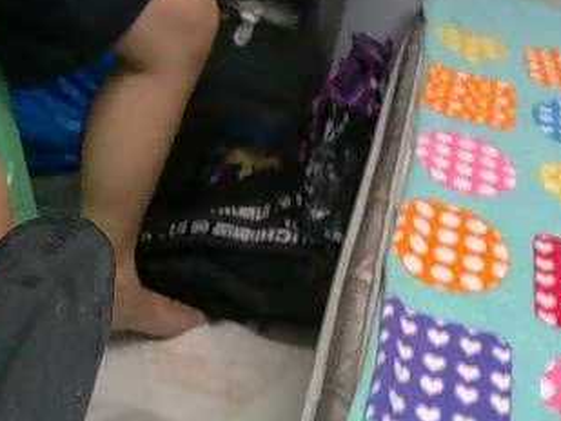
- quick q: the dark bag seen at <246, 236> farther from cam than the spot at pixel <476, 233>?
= yes
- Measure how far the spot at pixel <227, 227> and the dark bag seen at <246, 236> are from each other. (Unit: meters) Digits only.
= 0.034
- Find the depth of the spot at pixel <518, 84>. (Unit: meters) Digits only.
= 1.045
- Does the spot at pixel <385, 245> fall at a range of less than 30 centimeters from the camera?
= no
